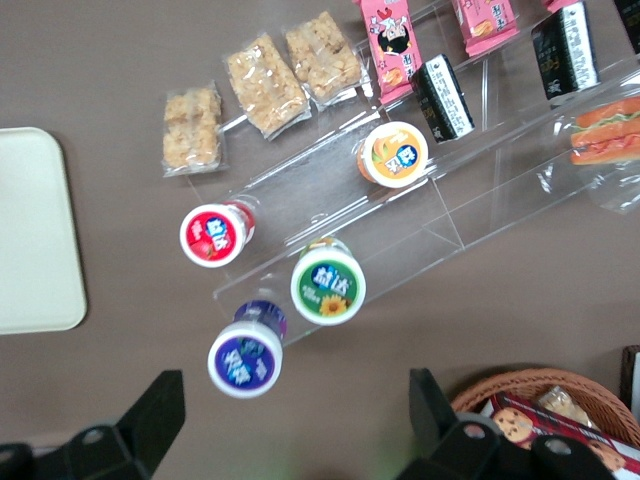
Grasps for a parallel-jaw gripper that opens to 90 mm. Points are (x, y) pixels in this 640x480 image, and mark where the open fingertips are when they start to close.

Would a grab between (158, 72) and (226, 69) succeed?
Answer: No

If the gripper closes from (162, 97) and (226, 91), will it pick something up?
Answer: No

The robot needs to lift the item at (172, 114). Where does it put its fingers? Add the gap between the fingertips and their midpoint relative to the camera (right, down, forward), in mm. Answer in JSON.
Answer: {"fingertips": [[160, 134], [229, 128]], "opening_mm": 83, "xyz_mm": [-156, -132, 463]}

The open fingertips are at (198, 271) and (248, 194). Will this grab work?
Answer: Yes

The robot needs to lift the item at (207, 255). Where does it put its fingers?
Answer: [[201, 195], [239, 267]]

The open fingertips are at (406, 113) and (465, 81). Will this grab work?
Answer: Yes

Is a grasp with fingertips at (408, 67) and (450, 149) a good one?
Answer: Yes

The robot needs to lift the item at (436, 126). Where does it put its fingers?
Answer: [[411, 115], [463, 85]]

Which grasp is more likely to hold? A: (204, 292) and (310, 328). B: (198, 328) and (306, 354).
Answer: B

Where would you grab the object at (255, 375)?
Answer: [[198, 331], [304, 359]]

